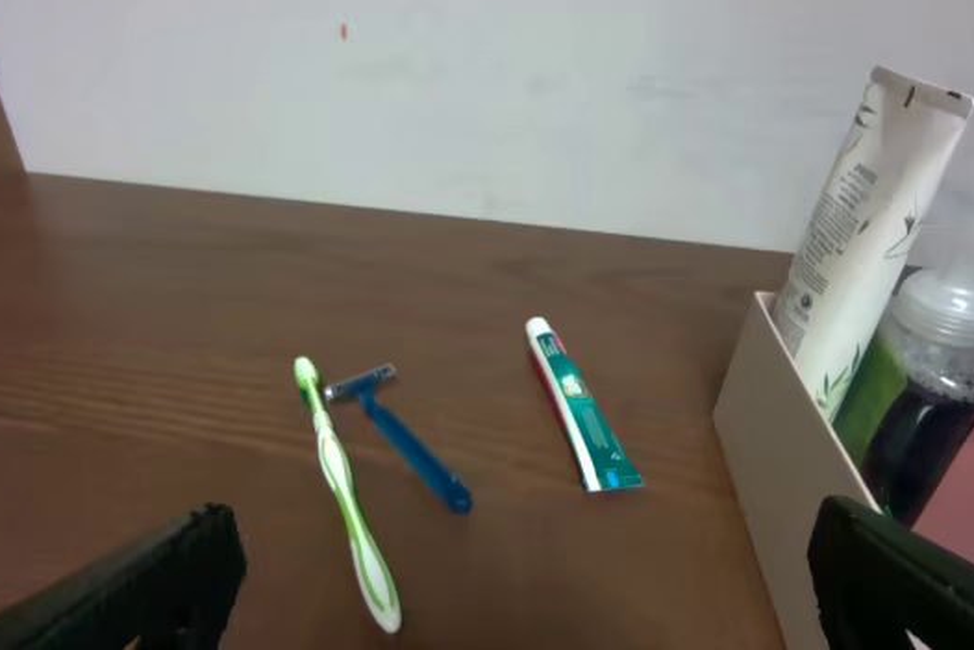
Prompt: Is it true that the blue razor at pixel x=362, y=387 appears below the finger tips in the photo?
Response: No.

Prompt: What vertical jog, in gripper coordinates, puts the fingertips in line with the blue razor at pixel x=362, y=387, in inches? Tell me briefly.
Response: You'd move 5.1 inches down.

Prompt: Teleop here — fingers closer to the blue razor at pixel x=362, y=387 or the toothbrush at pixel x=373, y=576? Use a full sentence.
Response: In the comparison of the blue razor at pixel x=362, y=387 and the toothbrush at pixel x=373, y=576, the gripper's nearest is the toothbrush.

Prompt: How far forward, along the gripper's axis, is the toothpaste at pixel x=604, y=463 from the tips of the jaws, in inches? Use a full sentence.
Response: In the pointing direction, the distance still to close between the jaws and the toothpaste at pixel x=604, y=463 is 7.4 inches.

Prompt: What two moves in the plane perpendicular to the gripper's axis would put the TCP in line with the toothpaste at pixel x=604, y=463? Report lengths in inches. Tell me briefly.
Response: Go 2.0 inches to the right and 5.6 inches down.

